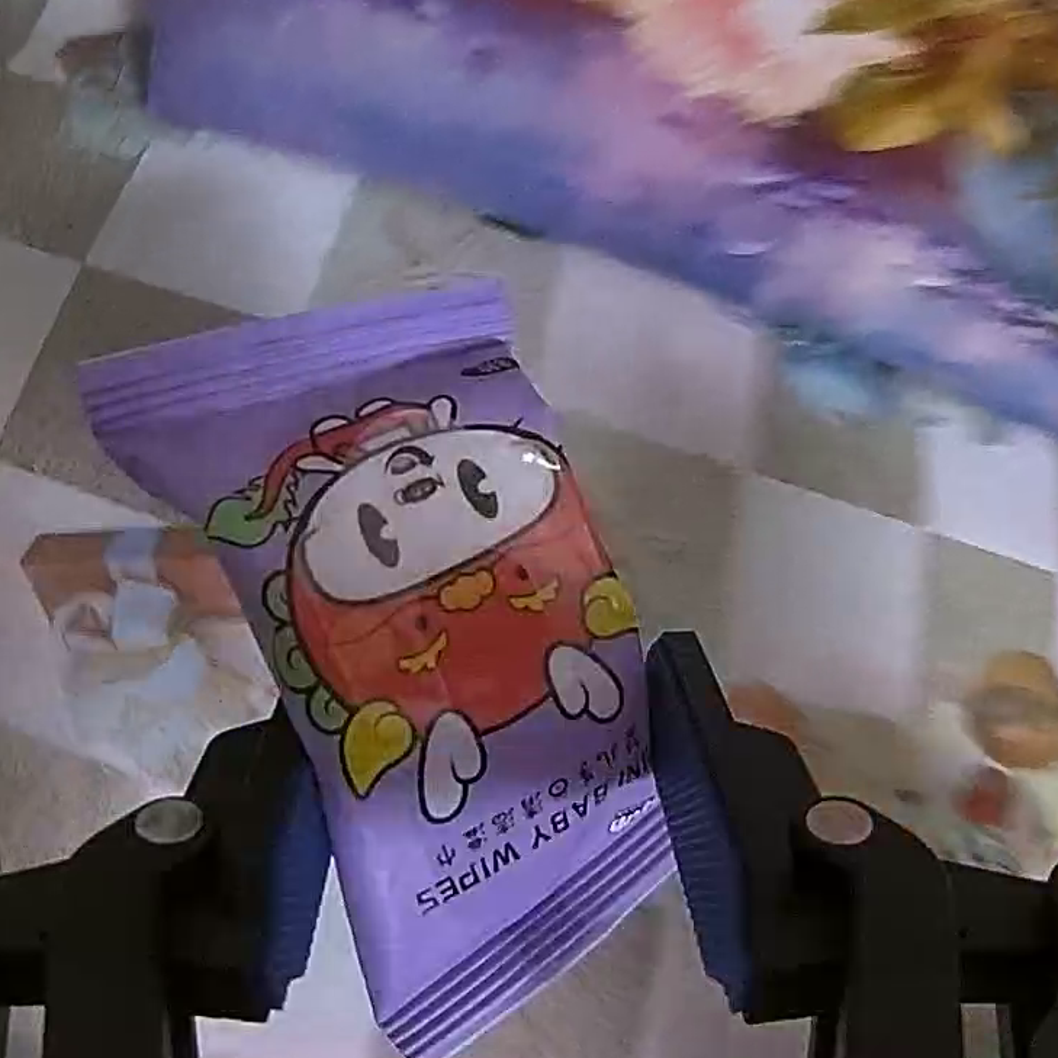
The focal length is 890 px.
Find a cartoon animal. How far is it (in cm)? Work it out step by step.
Pixel: (443, 594)
Opposite edges: (330, 419), (514, 719)
Apparent size = √((514 - 330)² + (719 - 419)²) = 352 px
Physical size ≈ 4.0 cm
Depth = focal length × physical size / apparent size = 890 × 4.0 / 352 = 10.1 cm
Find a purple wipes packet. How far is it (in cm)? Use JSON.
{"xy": [370, 469], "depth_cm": 10.0}
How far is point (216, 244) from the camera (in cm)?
24.4
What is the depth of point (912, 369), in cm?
27.7
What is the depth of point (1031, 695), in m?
0.245
